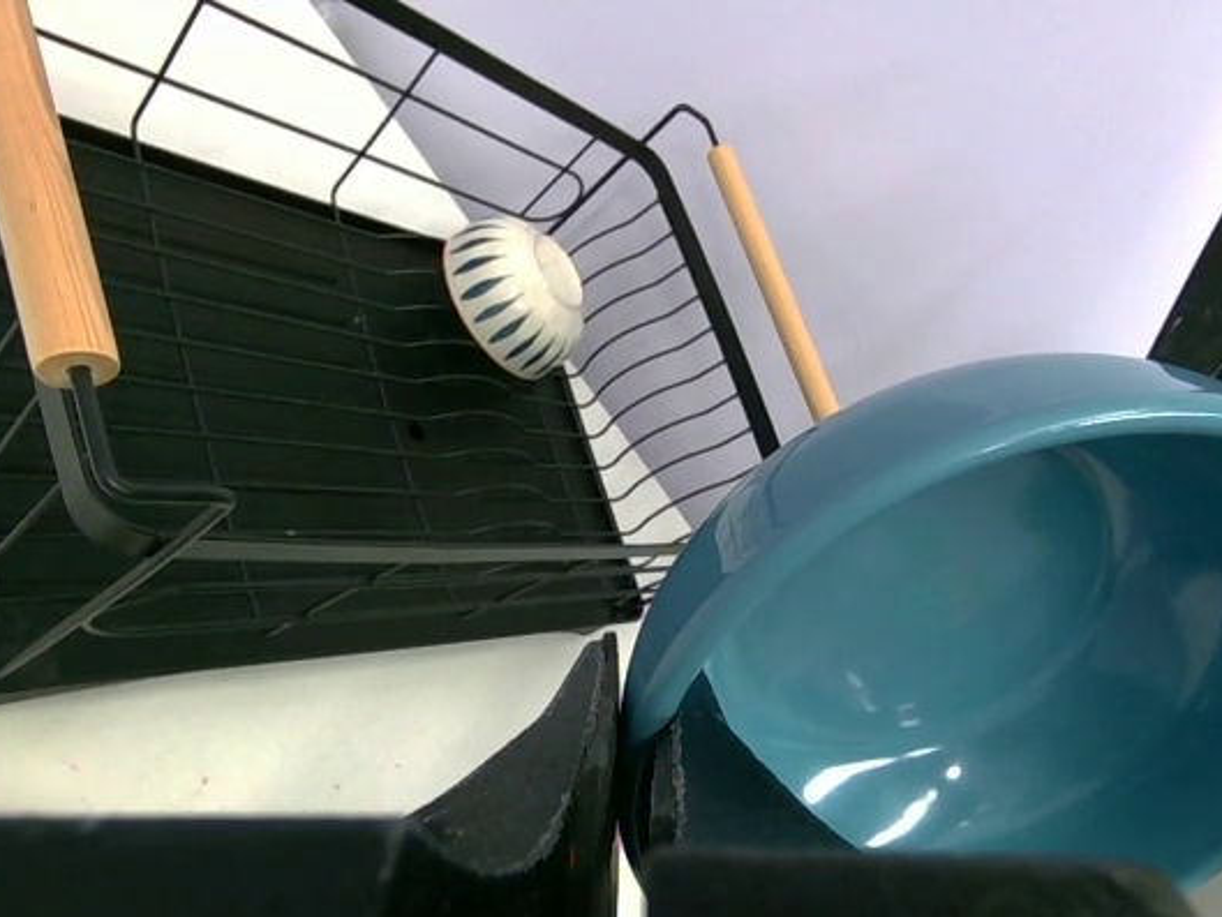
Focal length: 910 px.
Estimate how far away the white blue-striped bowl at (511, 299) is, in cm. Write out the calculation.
Physical span ≈ 10.3 cm
Edge pixels: (483, 223), (555, 368)
Span in the image = √((555 − 483)² + (368 − 223)²) = 162 px
Depth = focal length × physical span ÷ span in the image = 910 × 10.3 ÷ 162 = 57.9 cm
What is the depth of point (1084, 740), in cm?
17.0
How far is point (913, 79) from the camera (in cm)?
64.0
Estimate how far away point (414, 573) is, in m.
0.520
